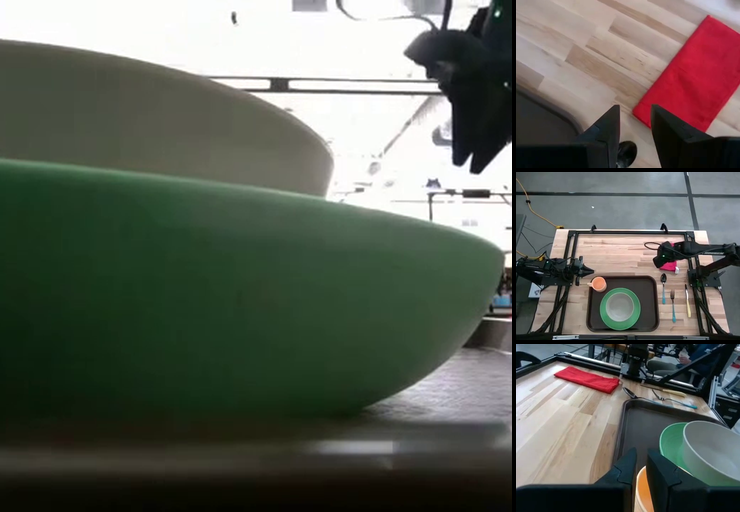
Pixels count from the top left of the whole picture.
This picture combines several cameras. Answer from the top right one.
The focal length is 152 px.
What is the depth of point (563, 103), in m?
0.28
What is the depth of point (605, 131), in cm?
6.6
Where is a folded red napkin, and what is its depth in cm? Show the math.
Pixel: (701, 74)
Opposite edges: (670, 61), (725, 103)
Size in the image = sqrt((725 - 670)^2 + (103 - 61)^2) = 69 px
True size ≈ 11.6 cm
Distance from the camera = focal length * true size / size in the image = 152 * 11.6 / 69 = 25.6 cm
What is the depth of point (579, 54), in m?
0.29
